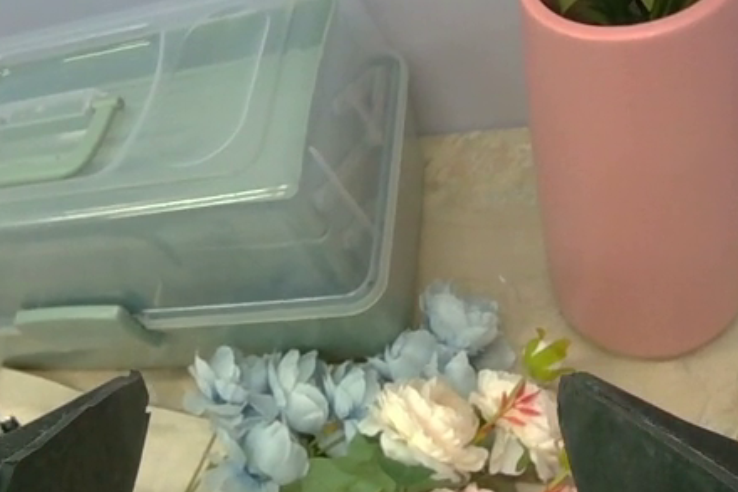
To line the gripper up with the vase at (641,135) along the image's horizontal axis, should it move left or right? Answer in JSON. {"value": "right"}
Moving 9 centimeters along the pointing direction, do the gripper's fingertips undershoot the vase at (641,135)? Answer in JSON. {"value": true}
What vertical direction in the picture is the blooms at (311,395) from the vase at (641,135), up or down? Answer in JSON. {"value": "down"}
